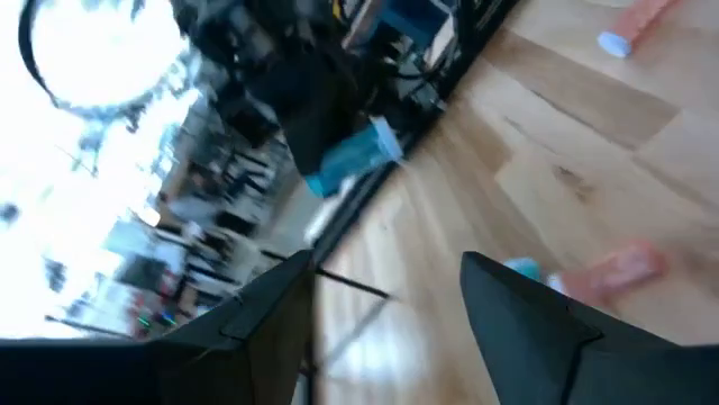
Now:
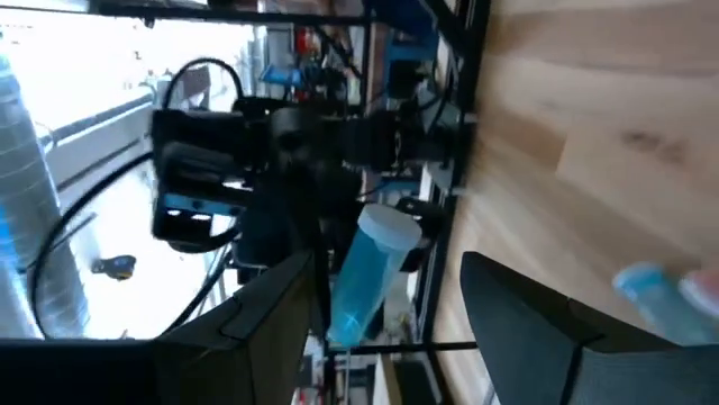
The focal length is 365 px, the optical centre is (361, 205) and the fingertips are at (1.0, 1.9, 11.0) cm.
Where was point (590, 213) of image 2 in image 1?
[506, 214]
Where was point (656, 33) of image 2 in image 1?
[614, 104]
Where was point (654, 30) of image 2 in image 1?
[613, 102]
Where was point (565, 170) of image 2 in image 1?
[502, 177]
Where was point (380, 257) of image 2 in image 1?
[374, 152]
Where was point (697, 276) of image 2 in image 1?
[562, 274]
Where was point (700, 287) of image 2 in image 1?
[564, 283]
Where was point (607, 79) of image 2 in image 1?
[566, 122]
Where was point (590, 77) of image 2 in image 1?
[555, 116]
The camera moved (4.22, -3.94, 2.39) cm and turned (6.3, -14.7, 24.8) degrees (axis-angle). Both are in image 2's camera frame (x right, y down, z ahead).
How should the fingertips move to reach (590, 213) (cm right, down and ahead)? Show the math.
Match in image 1: (506, 214)
Lens distortion: small
With the camera's turn undone = (506, 214) rotated by (-6.3, 14.7, -24.8) degrees = (624, 164)
Disparity in y = 164 - 213 = -49 px
Pixels from centre = 164 - 205 = -41 px
Depth = (focal length * move down - pixels from centre * move ahead) / disparity = (365 * (-3.94) - (-41) * 2.39) / (-49) = (-1438.1 - (-97.99)) / (-49) = -1340.11 / (-49) = 27.3 cm
Right of the camera: about 17.3 cm
Down from the camera: about 0.6 cm
Offset = (right, down, depth) - fingertips = (17.3, 0.6, 27.3) - (1.0, 1.9, 11.0) = (16.3, -1.3, 16.3) cm
Would closing now pinch that exact spot? no
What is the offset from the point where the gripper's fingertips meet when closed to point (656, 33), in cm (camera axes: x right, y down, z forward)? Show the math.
Match in image 1: (614, 104)
Lens distortion: small
With the camera's turn undone = (614, 104) rotated by (-6.3, 14.7, -24.8) degrees = (689, -7)
Disparity in y = -7 - 33 = -40 px
Pixels from centre = -7 - 205 = -212 px
Depth = (focal length * move down - pixels from centre * move ahead) / disparity = (365 * (-3.94) - (-212) * 2.39) / (-40) = (-1438.1 - (-506.68)) / (-40) = -931.42 / (-40) = 23.3 cm
Right of the camera: about 19.1 cm
Down from the camera: about -11.1 cm
Offset = (right, down, depth) - fingertips = (19.1, -11.1, 23.3) - (1.0, 1.9, 11.0) = (18.1, -13.0, 12.3) cm
Would closing now pinch that exact spot? no
